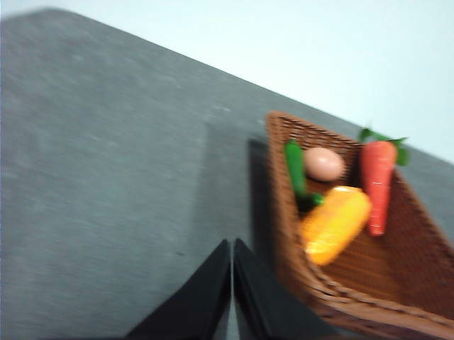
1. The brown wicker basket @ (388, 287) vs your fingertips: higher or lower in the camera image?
Lower
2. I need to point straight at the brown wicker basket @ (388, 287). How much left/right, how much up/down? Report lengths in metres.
0.154 m right, 0.152 m down
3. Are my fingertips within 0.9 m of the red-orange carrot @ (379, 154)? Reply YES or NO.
YES
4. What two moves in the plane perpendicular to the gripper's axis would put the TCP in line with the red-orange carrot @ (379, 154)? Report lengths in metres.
0.191 m right, 0.058 m down
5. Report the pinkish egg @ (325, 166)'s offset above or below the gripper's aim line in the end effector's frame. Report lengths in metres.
0.070 m down
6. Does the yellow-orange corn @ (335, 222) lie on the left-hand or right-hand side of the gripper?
Right
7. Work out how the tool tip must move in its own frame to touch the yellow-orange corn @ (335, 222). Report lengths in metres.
0.091 m right, 0.074 m down, 0.148 m forward
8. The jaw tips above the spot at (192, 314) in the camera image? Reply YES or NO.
YES
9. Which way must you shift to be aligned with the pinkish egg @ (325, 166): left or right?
Right
